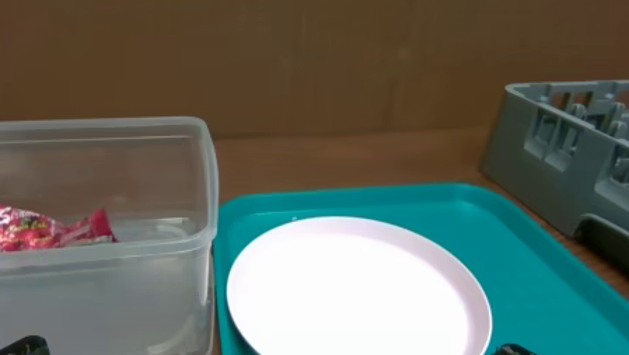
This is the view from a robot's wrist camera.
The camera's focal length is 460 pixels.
Can you tell if point 129,350 is more than 0.34 m away from the camera?
A. Yes B. No

B

I need to know: is point 493,198 over 0.8 m from the camera?
A. No B. Yes

A

Given 0.73 m, is point 360,338 nearer the camera than that?
A. No B. Yes

B

Measured from the camera, is point 527,45 farther than point 20,194?
A. No B. Yes

B

what's the real distance point 493,198 to point 129,350
A. 0.551 m B. 0.382 m

B

I want to know how far point 360,338 is from point 275,174.
A. 0.263 m B. 0.125 m

A

Please report the distance between the lens and point 275,174.
A. 0.260 m B. 0.534 m

B

